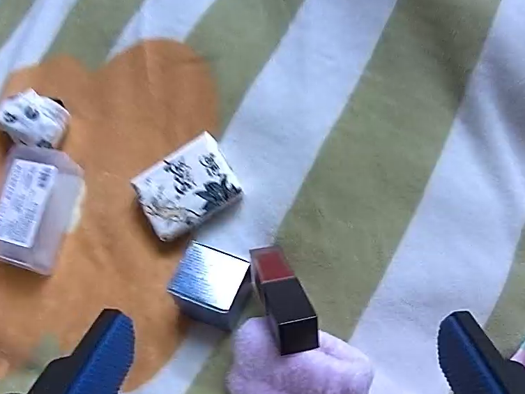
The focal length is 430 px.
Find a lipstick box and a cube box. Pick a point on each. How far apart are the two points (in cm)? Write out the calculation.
Lipstick box: at (283, 298), depth ≈ 21.4 cm
Cube box: at (210, 284), depth ≈ 23.3 cm
Offset across the image ≈ 4.1 cm
Depth offset = 23.3 − 21.4 = 1.9 cm
Distance = √(offset across the image² + depth offset²) = √(4.1² + 1.9²) = 4.5 cm
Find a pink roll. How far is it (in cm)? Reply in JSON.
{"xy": [300, 388], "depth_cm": 19.8}
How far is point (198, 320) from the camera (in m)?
0.255
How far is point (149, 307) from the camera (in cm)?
26.1
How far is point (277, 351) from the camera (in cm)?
20.7
